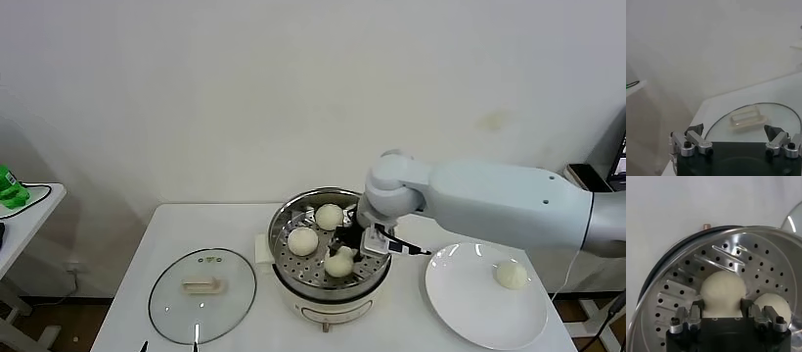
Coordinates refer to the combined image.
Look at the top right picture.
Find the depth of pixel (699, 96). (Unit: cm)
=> 83.1cm
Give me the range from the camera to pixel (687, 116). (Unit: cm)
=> 89.7cm
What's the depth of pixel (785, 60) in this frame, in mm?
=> 665mm
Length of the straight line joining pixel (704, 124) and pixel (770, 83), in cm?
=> 33.5cm
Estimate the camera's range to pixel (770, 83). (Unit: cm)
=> 67.6cm
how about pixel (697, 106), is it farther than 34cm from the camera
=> Yes
